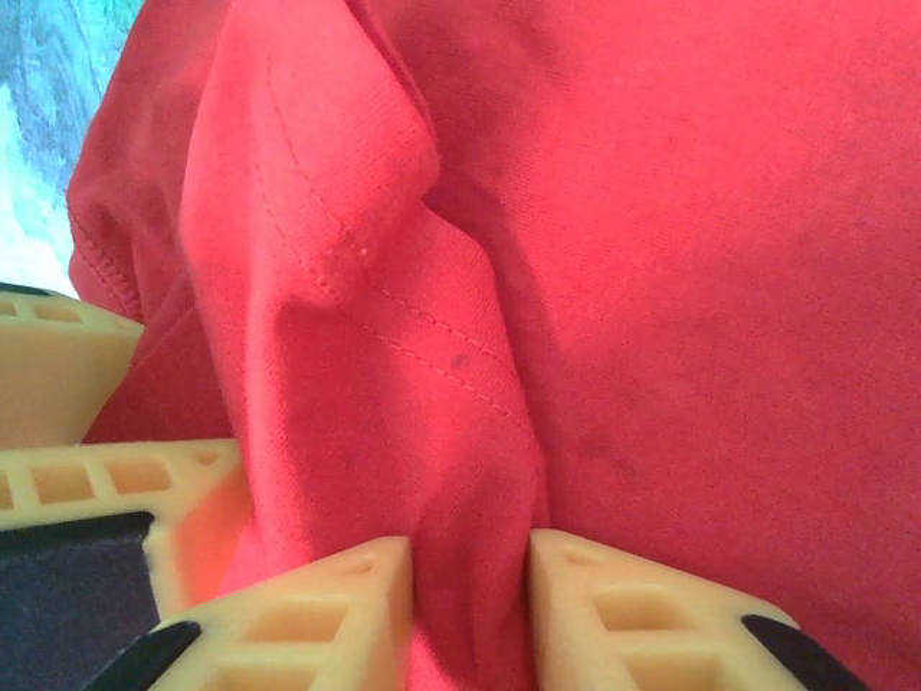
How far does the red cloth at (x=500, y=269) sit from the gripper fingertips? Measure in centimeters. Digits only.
5
